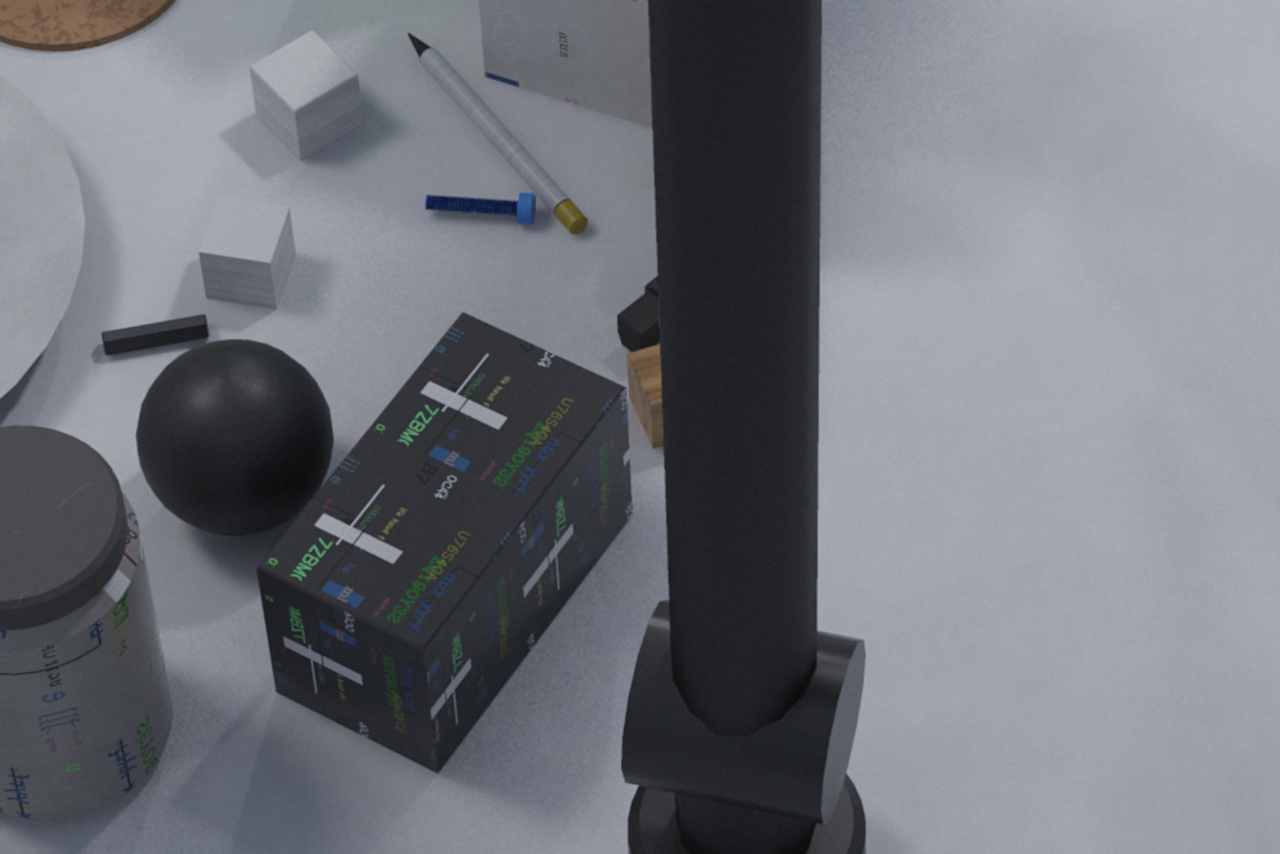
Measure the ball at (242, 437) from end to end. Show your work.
Real size: about 6.6 cm
Edges: (136, 437), (333, 437)
Apparent size = 333 - 136 = 197 px
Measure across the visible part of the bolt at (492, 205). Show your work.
Real size: about 4.1 cm
Edges: (425, 199), (535, 209)
Apparent size = sqrt((535 - 425)^2 + (209 - 199)^2) = 110 px
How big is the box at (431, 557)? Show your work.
Real size: about 14.3 cm
Edges: (316, 712), (576, 365)
Apparent size = sqrt((576 - 316)^2 + (712 - 365)^2) = 434 px
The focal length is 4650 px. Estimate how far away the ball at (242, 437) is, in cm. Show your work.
Depth = focal length * real size / apparent size = 4650 * 6.6 / 197 = 155.8 cm
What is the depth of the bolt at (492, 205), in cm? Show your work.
Depth = focal length * real size / apparent size = 4650 * 4.1 / 110 = 173.3 cm
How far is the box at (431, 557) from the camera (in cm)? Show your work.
Depth = focal length * real size / apparent size = 4650 * 14.3 / 434 = 153.2 cm
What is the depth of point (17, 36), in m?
1.730
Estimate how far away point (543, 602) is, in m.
1.549
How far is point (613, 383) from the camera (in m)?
1.535
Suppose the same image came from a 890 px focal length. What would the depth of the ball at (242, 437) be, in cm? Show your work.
Depth = focal length * real size / apparent size = 890 * 6.6 / 197 = 29.8 cm
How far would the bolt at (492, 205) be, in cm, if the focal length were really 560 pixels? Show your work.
Depth = focal length * real size / apparent size = 560 * 4.1 / 110 = 20.9 cm
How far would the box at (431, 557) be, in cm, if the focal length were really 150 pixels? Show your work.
Depth = focal length * real size / apparent size = 150 * 14.3 / 434 = 4.9 cm
